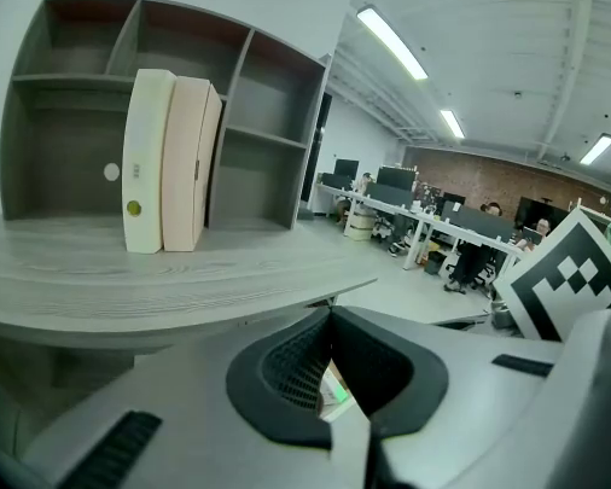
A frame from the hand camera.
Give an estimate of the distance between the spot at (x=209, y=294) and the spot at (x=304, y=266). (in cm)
Close to 19.1 cm.
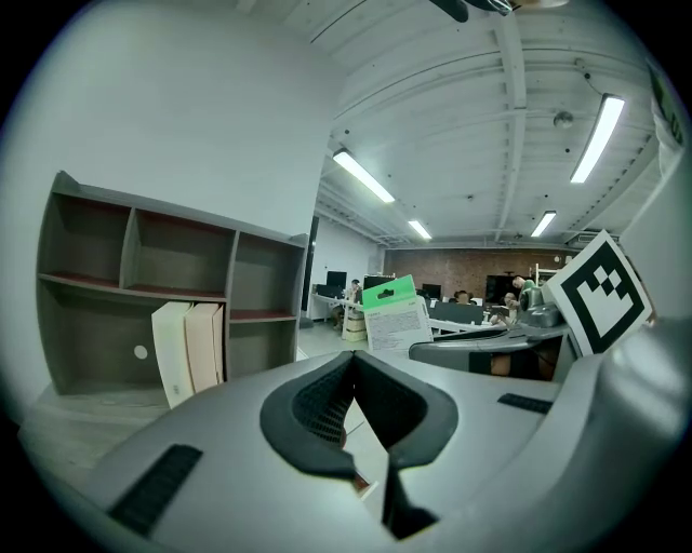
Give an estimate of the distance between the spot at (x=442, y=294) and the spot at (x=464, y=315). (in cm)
Close to 282.2 cm.
